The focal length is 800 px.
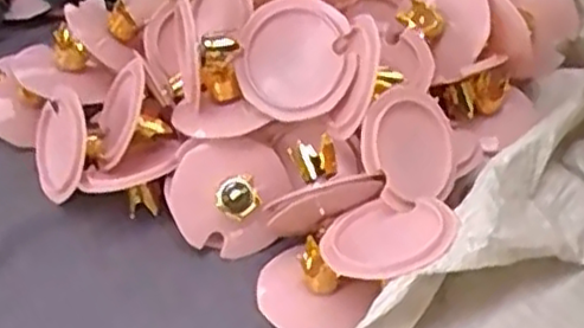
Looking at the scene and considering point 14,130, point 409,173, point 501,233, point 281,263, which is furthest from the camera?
point 14,130

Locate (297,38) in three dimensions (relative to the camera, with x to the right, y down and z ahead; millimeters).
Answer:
(4, -80, 515)

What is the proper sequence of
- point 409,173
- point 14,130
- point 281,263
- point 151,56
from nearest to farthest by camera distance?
point 409,173 < point 281,263 < point 151,56 < point 14,130

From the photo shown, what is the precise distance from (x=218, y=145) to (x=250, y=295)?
0.334 ft

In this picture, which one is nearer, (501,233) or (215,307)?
(501,233)

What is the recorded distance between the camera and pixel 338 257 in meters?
0.446

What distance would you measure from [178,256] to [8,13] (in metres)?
0.361

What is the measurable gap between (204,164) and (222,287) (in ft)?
0.261

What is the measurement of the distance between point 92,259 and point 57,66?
15.1 cm

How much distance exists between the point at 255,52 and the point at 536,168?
19.0cm

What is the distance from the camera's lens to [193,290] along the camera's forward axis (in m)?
0.507

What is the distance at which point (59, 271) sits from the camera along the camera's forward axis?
53.9cm

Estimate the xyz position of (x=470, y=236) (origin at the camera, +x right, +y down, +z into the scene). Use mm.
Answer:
(95, 38, 422)

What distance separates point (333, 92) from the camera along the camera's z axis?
507 mm

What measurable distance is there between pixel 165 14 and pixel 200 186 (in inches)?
5.91

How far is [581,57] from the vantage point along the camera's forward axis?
1.944 feet

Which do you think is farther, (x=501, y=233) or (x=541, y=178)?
(x=541, y=178)

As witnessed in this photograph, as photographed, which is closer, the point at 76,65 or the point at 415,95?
the point at 415,95

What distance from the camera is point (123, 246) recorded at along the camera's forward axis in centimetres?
54.1

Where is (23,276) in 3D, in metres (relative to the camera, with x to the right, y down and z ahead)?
(-0.178, 0.074, 0.538)

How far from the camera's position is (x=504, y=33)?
529mm

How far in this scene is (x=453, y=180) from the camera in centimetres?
50.4

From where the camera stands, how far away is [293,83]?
51.9cm
